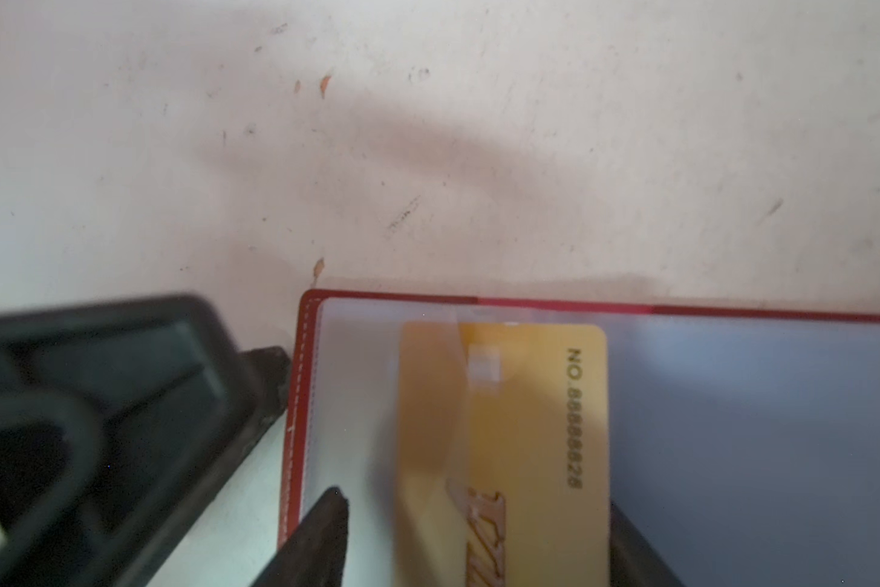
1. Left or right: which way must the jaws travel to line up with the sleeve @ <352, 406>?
left
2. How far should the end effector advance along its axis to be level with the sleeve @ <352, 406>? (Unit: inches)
1.3
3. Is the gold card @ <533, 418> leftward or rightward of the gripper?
right
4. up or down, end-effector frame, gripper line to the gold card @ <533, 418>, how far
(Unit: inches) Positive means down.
-1.1
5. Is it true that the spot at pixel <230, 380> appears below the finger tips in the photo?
no
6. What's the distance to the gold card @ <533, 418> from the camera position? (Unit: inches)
3.2
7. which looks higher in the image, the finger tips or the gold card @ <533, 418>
the gold card @ <533, 418>
